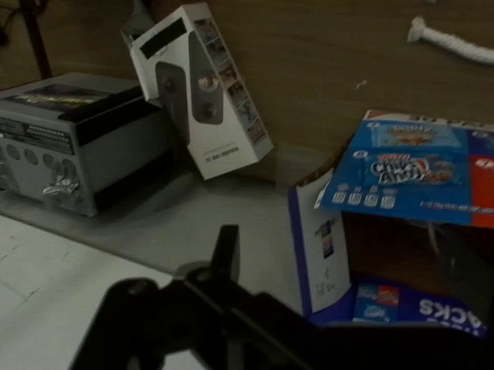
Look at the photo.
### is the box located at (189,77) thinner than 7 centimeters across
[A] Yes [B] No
[B]

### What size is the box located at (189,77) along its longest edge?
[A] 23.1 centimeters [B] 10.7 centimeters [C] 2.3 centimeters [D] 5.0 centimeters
[A]

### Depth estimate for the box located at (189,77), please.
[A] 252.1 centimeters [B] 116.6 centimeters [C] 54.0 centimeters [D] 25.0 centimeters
[C]

